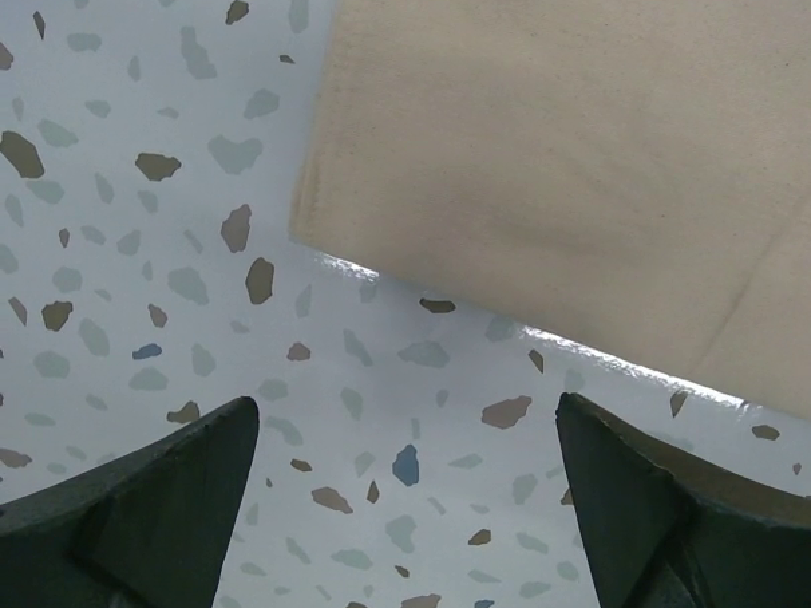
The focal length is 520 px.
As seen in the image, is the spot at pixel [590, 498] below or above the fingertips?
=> below
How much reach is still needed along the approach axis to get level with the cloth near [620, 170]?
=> approximately 76 mm
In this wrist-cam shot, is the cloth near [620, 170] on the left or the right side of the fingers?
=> right
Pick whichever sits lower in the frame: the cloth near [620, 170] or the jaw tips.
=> the jaw tips
